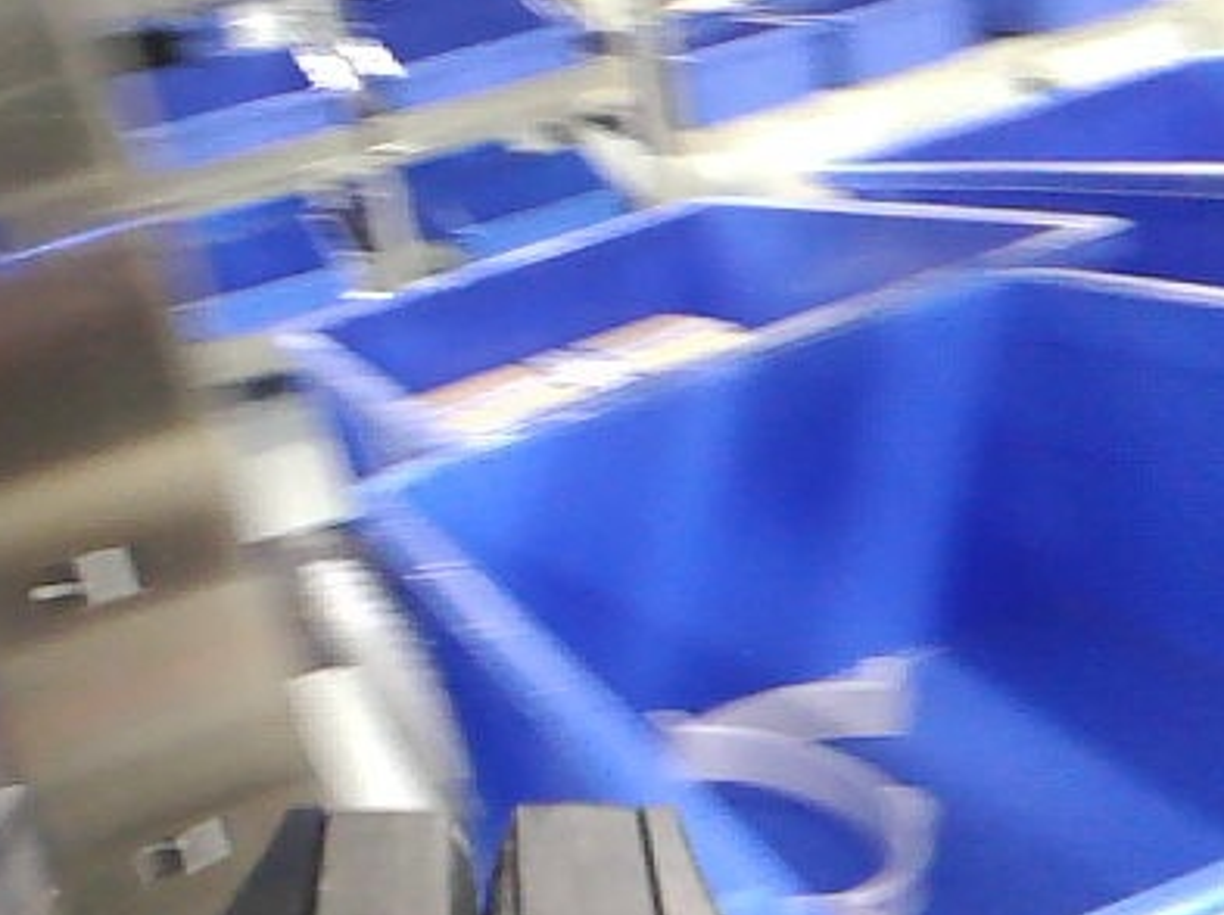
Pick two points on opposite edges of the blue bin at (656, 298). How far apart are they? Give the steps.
True size ≈ 36.4 cm
Opposite edges: (318, 394), (965, 212)
Size in the image = √((965 - 318)² + (394 - 212)²) = 672 px
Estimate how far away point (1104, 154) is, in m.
1.21
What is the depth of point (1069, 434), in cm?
66.8
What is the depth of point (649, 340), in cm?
105.0
